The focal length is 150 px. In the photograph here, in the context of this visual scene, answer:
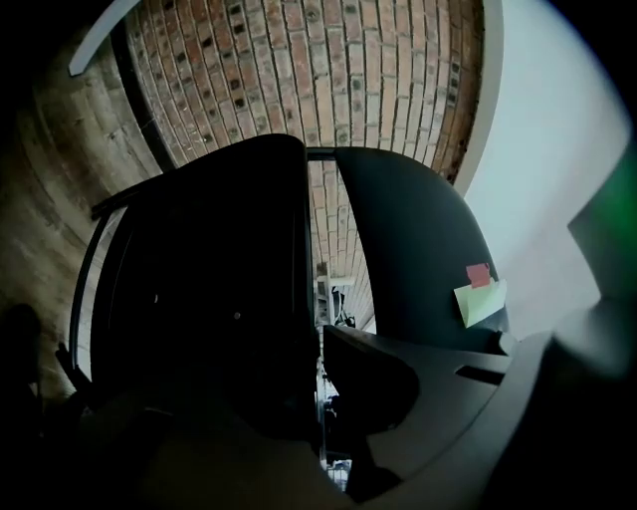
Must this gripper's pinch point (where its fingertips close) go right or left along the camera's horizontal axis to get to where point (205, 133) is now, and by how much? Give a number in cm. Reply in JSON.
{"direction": "left", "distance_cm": 43.6}

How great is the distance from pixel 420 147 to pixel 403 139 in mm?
94

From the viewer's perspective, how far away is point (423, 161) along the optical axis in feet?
1.743

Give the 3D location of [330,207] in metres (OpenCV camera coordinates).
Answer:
(0.068, -0.217, 0.724)

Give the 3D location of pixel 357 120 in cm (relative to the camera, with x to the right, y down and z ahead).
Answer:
(14.5, -46.8, 42.4)

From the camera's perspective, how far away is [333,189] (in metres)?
0.648

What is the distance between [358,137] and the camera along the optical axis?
0.476 metres

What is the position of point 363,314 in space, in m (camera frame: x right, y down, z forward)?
(0.749, 1.011, 2.250)

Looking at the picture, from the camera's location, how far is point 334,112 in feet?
1.327

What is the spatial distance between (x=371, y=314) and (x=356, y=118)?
2.522 meters

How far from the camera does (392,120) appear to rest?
16.29 inches

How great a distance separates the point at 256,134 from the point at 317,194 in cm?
35.3

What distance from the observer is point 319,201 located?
2.279ft

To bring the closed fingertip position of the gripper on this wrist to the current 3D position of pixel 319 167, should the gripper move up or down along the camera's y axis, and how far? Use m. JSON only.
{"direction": "up", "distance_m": 0.396}

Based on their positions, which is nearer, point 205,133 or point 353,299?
point 205,133

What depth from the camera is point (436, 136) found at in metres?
0.436

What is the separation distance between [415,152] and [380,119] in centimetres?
21.7

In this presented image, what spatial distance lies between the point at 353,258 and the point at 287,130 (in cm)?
86.6

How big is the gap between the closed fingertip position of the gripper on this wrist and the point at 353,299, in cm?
171.9

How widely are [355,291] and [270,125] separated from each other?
1.498 metres

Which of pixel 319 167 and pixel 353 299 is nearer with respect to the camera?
pixel 319 167

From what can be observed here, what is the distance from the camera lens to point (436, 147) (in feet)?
1.549

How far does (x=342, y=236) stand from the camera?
34.88 inches
